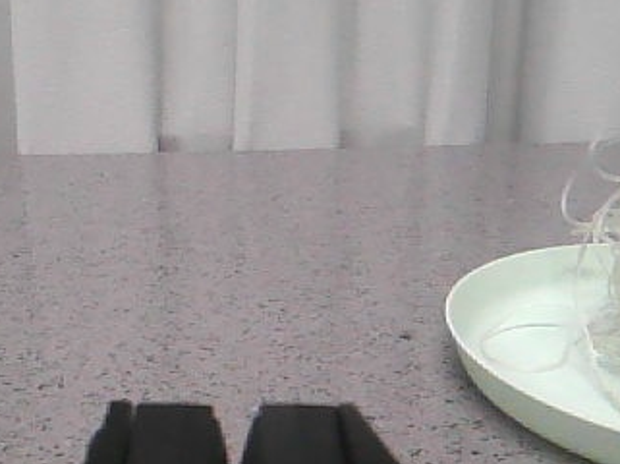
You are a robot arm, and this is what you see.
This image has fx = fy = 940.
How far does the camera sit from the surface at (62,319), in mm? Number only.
415
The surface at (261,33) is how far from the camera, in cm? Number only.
69.7
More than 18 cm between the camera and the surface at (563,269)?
yes
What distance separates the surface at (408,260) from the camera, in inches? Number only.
19.3
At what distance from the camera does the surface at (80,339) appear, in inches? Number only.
15.6
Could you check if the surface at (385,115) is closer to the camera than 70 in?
yes
